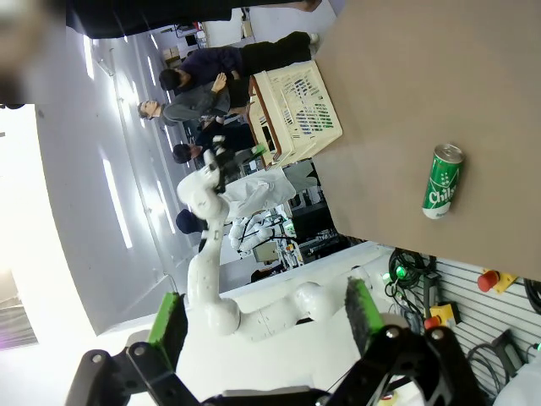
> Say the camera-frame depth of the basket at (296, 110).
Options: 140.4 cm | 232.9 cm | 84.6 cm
84.6 cm
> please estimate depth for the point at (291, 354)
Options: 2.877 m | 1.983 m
1.983 m
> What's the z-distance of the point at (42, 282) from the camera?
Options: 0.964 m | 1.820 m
1.820 m
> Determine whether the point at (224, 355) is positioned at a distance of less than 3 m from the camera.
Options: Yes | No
Yes
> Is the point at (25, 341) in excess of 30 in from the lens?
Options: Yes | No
Yes
